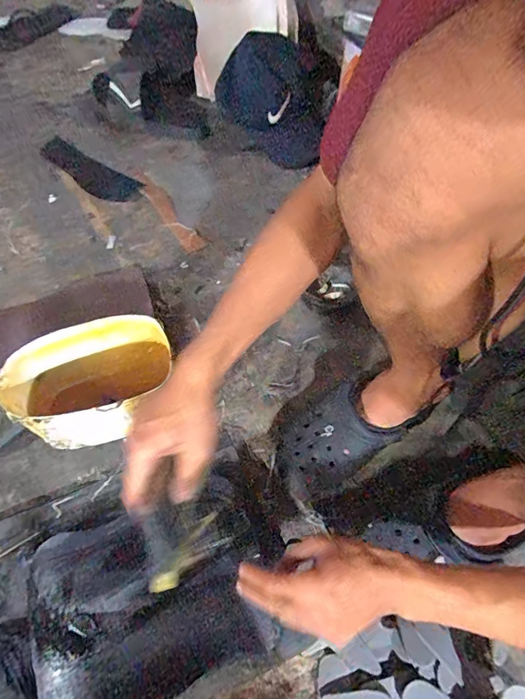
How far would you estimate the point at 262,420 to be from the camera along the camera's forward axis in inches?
23.69

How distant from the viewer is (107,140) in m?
0.87

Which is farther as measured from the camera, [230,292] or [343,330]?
[343,330]

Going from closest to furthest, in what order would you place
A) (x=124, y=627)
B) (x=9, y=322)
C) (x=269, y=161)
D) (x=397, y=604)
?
(x=397, y=604) < (x=124, y=627) < (x=9, y=322) < (x=269, y=161)

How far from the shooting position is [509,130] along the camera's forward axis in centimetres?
17.2

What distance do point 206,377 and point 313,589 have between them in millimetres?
215

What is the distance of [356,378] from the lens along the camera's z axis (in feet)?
2.04

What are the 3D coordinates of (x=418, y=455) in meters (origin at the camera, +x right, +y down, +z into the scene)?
(0.194, 0.132, 0.516)

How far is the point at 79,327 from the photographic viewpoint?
1.728ft

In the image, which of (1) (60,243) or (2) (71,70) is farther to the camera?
(2) (71,70)

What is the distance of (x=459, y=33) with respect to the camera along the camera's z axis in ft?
0.61

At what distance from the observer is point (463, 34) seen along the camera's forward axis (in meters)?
0.19

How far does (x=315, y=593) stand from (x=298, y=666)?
0.558 feet

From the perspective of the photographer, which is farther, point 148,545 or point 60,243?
point 60,243

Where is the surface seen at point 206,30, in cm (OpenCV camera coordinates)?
(-11.8, -67.4, 87.5)

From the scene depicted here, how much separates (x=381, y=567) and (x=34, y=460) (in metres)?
0.47

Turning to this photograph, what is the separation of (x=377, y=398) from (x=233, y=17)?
89.9 cm

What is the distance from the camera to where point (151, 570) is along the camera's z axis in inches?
18.61

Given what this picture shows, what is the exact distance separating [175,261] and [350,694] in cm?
64.7

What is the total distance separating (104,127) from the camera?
0.86 metres

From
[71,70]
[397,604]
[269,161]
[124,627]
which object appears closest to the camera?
[397,604]

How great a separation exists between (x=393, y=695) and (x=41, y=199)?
93.1cm

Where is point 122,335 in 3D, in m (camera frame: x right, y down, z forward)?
(-0.186, -0.019, 0.553)
